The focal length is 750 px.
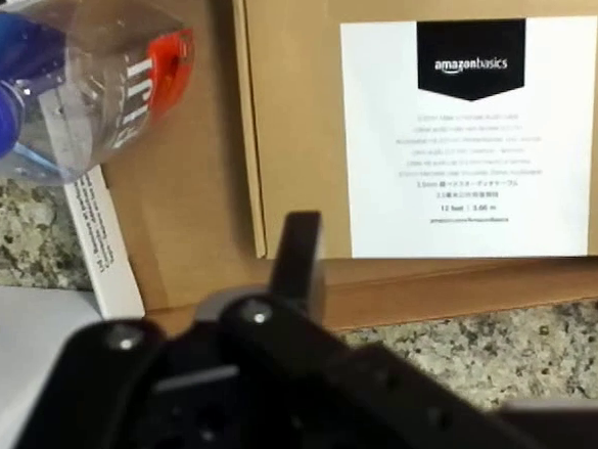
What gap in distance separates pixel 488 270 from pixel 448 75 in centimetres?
12.0

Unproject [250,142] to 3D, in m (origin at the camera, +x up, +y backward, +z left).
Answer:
(0.044, -0.405, 0.025)

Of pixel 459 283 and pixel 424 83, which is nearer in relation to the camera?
pixel 424 83

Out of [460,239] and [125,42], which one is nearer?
[125,42]

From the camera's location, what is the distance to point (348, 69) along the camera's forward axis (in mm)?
382

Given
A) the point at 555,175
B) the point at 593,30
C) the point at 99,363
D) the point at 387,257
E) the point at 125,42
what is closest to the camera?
the point at 99,363

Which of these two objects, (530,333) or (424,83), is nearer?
(424,83)

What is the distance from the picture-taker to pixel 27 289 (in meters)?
0.48

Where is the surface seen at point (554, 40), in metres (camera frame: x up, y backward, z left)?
(0.092, -0.358, -0.128)

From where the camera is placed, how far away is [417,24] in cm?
36.7

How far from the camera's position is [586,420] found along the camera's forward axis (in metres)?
0.09

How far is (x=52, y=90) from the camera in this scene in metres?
0.28

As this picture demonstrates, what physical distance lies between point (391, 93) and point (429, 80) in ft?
0.07

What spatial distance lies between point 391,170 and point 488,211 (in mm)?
58

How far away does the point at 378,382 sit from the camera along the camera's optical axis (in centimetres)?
9.3

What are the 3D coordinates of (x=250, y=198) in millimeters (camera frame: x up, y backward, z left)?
(14, -416, 25)

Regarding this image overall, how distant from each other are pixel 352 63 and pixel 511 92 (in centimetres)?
8.4

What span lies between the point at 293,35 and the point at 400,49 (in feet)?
0.18

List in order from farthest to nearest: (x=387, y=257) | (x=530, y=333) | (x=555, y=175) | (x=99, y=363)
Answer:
(x=530, y=333), (x=387, y=257), (x=555, y=175), (x=99, y=363)

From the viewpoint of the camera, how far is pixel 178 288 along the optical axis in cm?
47.1

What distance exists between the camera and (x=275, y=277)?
13.3cm

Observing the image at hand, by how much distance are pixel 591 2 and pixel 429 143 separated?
0.11 metres

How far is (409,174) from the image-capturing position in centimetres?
39.8
